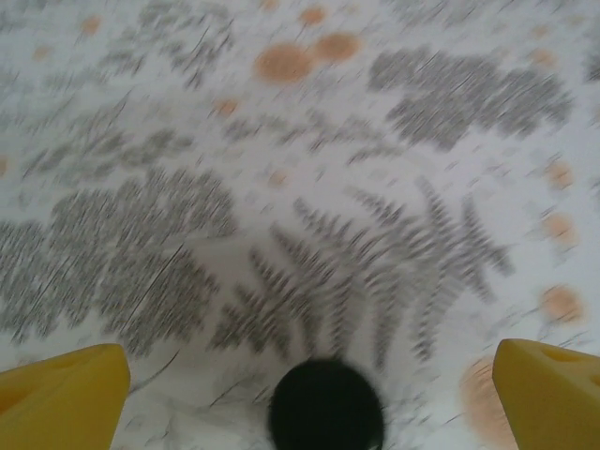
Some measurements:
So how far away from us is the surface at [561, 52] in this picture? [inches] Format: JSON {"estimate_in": 10.0}
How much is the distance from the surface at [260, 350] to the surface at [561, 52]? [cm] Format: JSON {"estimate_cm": 28.2}
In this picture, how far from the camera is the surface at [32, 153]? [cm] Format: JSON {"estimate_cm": 23.0}
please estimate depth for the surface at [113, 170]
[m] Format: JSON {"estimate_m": 0.222}
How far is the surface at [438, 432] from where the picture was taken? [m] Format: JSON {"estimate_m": 0.158}
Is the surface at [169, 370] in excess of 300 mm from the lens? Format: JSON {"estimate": false}
